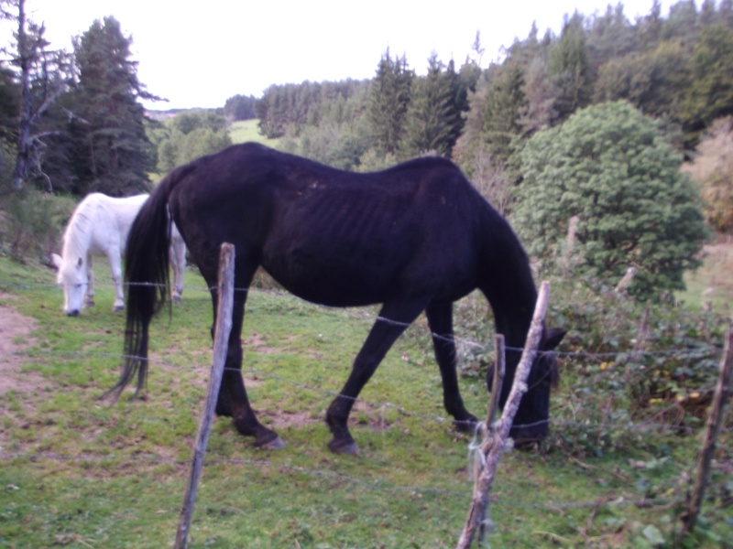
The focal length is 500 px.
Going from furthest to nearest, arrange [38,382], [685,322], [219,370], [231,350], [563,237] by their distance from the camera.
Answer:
1. [563,237]
2. [685,322]
3. [38,382]
4. [231,350]
5. [219,370]

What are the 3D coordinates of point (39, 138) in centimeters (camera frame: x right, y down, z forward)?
(-1321, -550, 2017)

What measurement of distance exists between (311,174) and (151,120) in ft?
87.4

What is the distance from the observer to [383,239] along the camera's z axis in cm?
351

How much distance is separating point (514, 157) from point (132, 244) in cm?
3547

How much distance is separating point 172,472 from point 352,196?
2.20 metres

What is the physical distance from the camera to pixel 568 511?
3.06m

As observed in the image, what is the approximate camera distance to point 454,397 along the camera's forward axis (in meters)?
4.27

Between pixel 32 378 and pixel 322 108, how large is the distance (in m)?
52.4

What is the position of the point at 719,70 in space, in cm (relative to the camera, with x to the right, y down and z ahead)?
(2804, -1619, 3959)

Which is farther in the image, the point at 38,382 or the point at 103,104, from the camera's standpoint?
the point at 103,104

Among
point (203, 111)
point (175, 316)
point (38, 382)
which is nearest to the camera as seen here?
point (38, 382)

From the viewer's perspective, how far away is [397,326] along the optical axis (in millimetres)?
3529

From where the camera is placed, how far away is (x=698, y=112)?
39500mm

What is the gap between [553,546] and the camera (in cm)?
271

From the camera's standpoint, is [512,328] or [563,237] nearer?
[512,328]

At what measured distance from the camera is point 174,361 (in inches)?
209

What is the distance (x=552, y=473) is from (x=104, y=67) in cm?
2593

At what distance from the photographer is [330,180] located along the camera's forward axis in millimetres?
3680

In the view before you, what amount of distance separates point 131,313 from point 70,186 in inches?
911

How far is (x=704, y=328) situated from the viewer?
4.66 metres

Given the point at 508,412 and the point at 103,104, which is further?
the point at 103,104

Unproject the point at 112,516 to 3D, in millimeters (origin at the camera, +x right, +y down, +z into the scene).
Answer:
(-1330, 1268, 2609)
